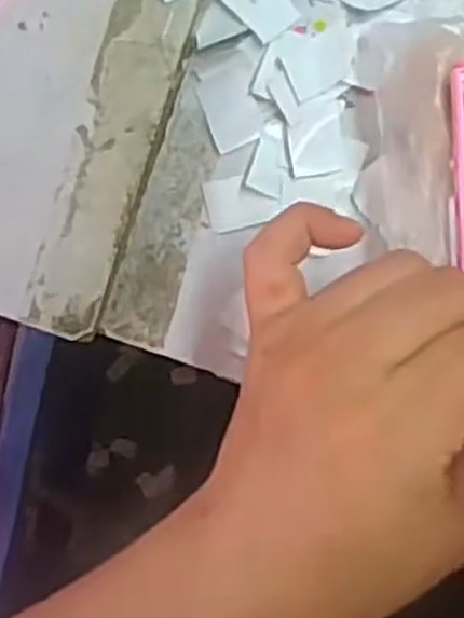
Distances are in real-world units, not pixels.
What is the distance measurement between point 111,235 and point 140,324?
0.130 ft

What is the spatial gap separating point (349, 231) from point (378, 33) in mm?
85

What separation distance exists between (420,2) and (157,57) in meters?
0.103

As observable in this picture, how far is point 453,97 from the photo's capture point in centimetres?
28.9

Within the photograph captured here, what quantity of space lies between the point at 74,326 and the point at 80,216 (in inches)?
1.66

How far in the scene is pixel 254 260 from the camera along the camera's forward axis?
0.888 ft

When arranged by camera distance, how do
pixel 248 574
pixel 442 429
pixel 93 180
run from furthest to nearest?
pixel 93 180 > pixel 248 574 > pixel 442 429

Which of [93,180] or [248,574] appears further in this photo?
[93,180]

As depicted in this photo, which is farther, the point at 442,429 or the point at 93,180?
the point at 93,180

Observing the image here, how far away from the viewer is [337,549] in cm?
23.4

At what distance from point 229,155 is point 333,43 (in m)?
0.058

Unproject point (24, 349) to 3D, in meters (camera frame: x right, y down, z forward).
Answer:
(-0.151, 0.029, 0.625)

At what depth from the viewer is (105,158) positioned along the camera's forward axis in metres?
0.323

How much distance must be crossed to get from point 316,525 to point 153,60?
0.588 ft

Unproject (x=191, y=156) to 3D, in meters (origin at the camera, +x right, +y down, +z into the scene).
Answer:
(-0.016, -0.060, 0.335)

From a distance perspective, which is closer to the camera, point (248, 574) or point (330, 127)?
point (248, 574)

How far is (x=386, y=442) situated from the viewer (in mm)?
224

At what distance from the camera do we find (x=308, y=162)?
1.081 ft

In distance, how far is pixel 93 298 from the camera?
32.9cm

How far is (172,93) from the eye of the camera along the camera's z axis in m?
0.323

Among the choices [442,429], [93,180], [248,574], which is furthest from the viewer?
[93,180]

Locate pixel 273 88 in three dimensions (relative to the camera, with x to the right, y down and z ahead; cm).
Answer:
(1.6, -8.4, 32.3)

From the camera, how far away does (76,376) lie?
742 millimetres
